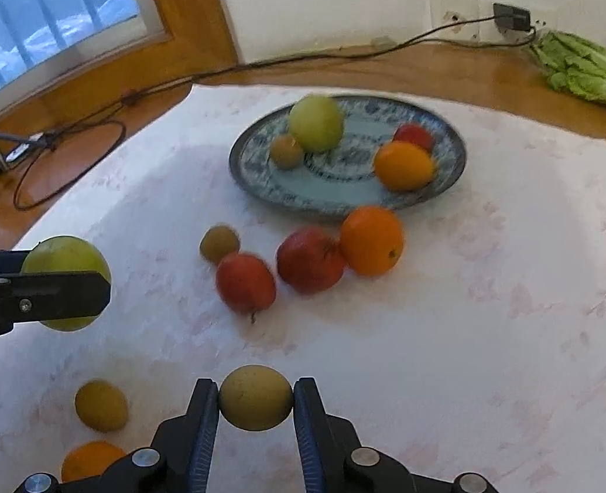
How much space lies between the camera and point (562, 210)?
207 mm

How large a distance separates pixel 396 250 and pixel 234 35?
50.6 cm

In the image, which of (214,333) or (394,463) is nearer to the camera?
(394,463)

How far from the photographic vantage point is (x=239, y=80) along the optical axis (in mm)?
489

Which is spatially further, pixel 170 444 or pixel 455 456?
pixel 455 456

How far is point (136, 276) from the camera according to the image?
0.714 ft

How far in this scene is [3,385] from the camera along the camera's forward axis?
166mm

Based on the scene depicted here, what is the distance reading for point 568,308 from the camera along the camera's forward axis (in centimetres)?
15.7

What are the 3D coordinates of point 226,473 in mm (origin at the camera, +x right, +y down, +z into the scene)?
(-30, 95, 128)

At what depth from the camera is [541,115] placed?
323 mm

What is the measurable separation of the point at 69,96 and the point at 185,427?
0.68m

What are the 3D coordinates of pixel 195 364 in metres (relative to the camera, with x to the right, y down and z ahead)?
(-0.053, 0.058, 0.168)

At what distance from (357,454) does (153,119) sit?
0.48m

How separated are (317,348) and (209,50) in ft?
1.74

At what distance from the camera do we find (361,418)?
14.0 centimetres

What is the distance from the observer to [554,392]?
129 millimetres

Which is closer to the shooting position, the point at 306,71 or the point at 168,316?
the point at 168,316

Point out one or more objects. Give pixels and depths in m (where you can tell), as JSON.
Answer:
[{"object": "plugged-in cable", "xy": [509, 17]}, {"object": "small yellow-brown fruit", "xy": [256, 397], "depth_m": 0.105}, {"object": "small brown fruit", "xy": [219, 243], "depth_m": 0.202}, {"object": "orange", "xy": [91, 460], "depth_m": 0.106}]
